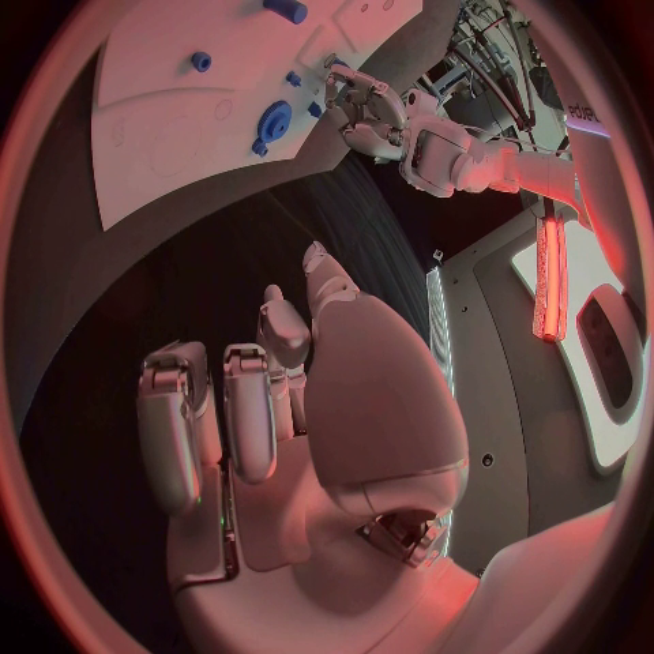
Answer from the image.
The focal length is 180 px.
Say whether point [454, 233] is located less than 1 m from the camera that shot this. No
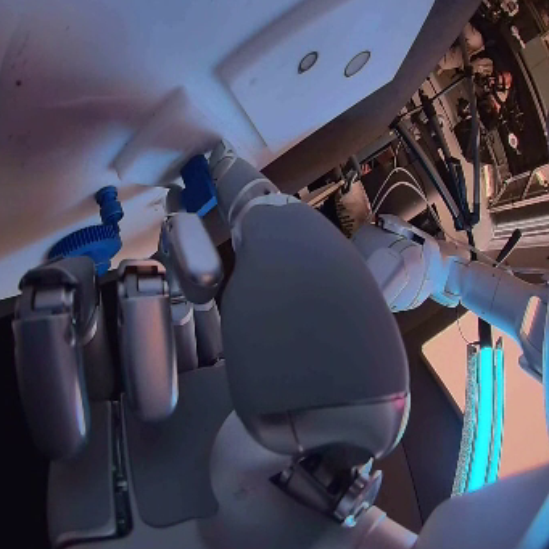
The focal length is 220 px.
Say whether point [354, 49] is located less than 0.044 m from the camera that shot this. No
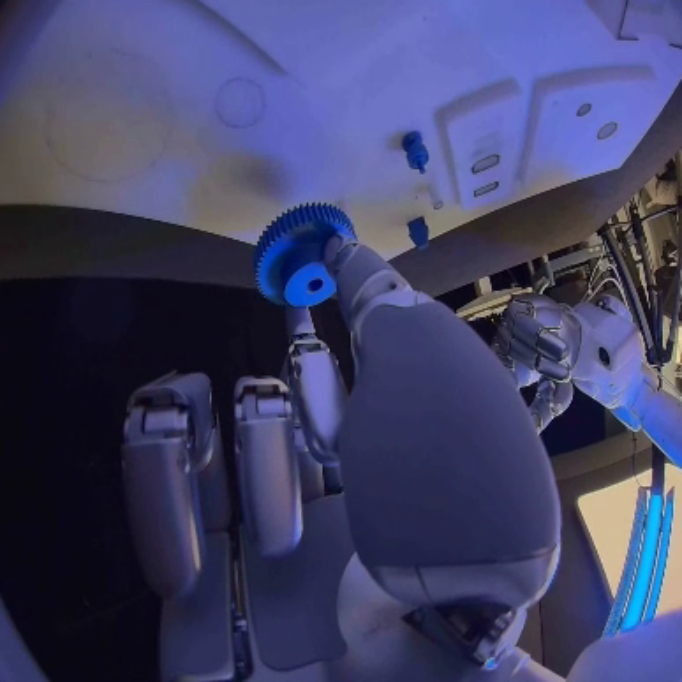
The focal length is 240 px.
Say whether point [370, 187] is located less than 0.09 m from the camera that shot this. No
